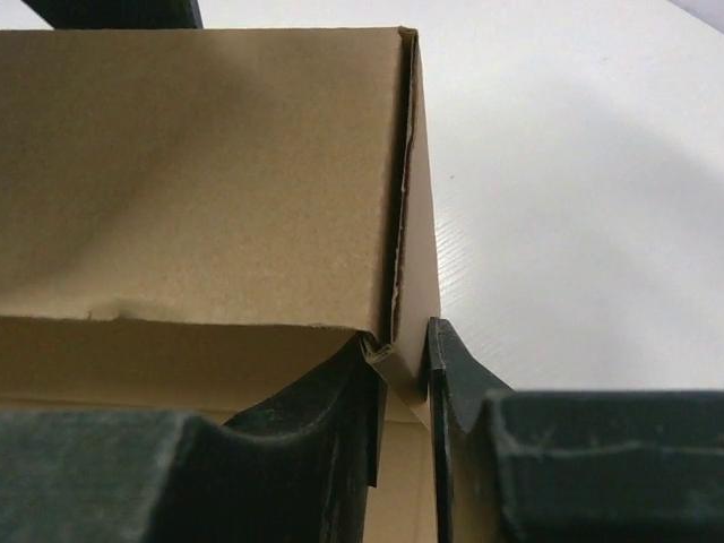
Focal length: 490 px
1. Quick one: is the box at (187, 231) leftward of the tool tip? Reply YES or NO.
YES
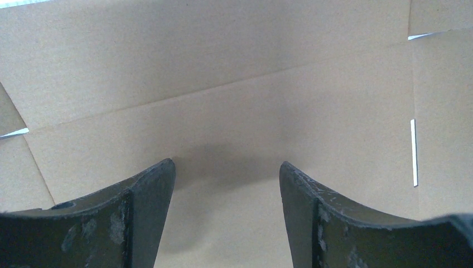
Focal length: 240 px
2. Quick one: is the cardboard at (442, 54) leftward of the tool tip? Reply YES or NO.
NO
